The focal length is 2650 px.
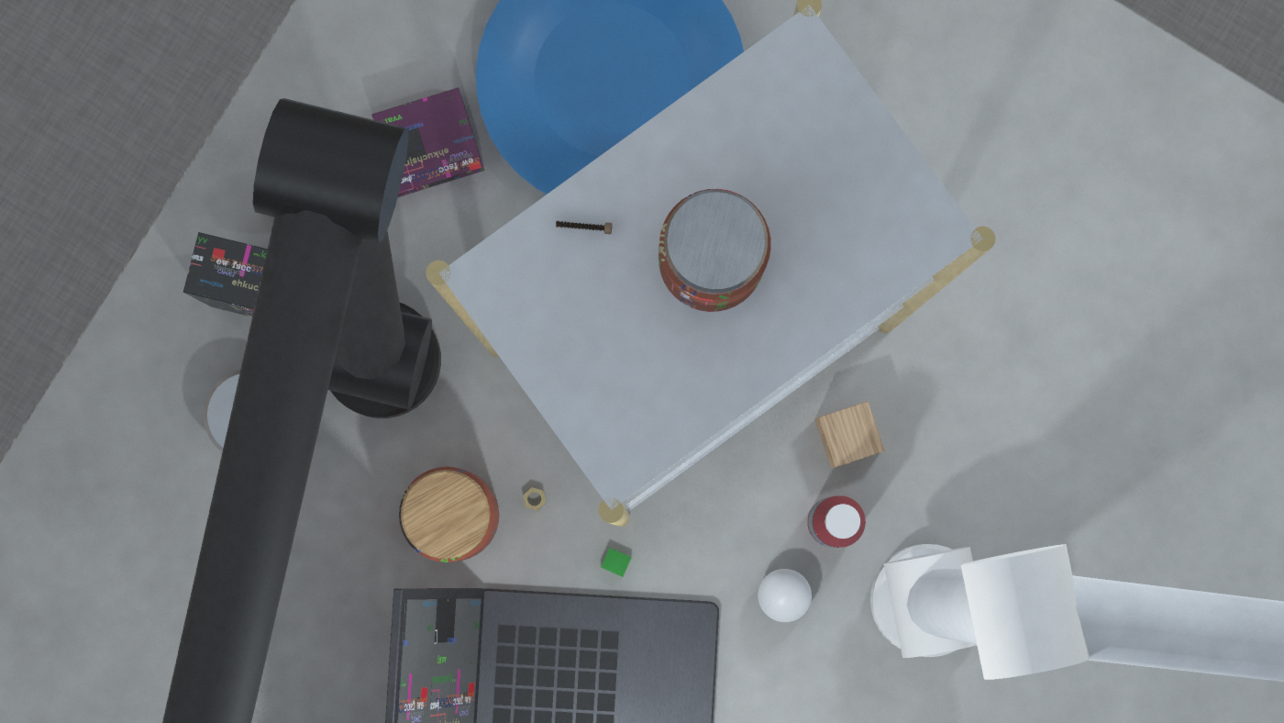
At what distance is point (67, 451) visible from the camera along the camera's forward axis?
8.062ft

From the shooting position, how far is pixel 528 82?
2474mm

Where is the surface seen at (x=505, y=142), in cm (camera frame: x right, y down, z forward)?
(-12.6, -20.3, 245.5)

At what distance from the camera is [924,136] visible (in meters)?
2.476

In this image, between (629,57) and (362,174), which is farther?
(629,57)

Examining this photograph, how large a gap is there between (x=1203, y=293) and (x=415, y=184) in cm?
74.0

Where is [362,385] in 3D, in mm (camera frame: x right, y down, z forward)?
(-246, 21, 2328)

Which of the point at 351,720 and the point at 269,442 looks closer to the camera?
the point at 269,442

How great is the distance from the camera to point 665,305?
1.753 meters

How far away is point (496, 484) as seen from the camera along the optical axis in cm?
245.5

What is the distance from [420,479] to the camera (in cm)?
235.0

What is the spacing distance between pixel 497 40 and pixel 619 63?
0.116 m

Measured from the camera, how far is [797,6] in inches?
69.52

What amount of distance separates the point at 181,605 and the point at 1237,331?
101.3 cm

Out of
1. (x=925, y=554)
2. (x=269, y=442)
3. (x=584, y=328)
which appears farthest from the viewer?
(x=925, y=554)

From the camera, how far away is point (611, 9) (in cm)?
248.0

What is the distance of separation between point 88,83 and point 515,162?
1.038m

